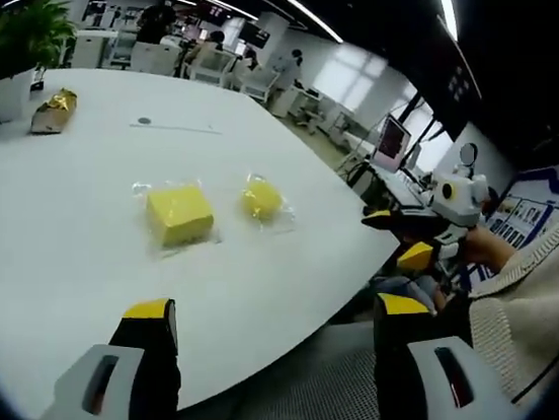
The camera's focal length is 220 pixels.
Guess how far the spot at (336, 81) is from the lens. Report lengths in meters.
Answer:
About 4.553 m from the camera.
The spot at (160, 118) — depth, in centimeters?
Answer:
Depth: 50.7 cm.
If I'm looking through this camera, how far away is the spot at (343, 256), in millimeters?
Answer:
The spot at (343, 256) sits about 468 mm away.
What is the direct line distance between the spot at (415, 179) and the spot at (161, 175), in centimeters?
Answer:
Close to 173.7 cm.
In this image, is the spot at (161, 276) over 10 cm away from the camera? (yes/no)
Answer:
yes
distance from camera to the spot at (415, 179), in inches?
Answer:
It's roughly 57.8 in from the lens.
